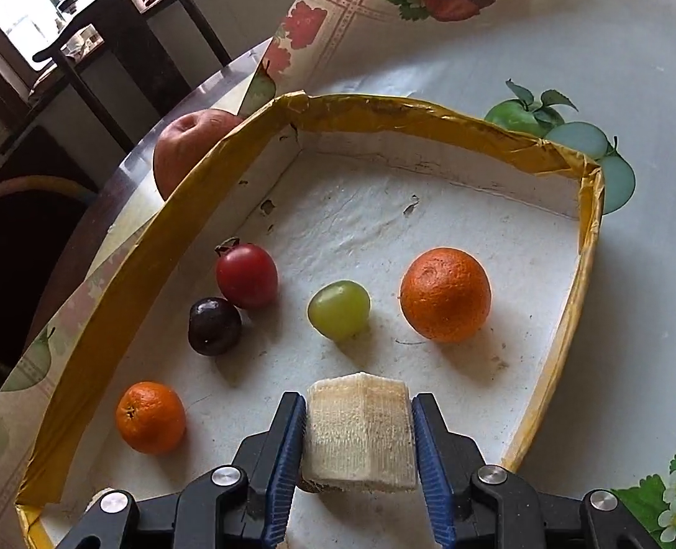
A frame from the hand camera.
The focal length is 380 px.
As far as I can tell, the surface at (164, 280) is 197 mm from the camera.
The segment joining the surface at (625, 58) and the surface at (424, 338) has a length of 228 mm.
Along the camera's viewing axis, the surface at (366, 231) is 194 mm out.
The distance from the camera to the surface at (424, 338) is 155 mm.
Measured from the camera, the surface at (598, 228) is 112 mm away.
Subtracting the depth of the surface at (607, 482) from that of the surface at (625, 58) gives 67 mm.
The camera is separated from the surface at (212, 228) by 212 mm.
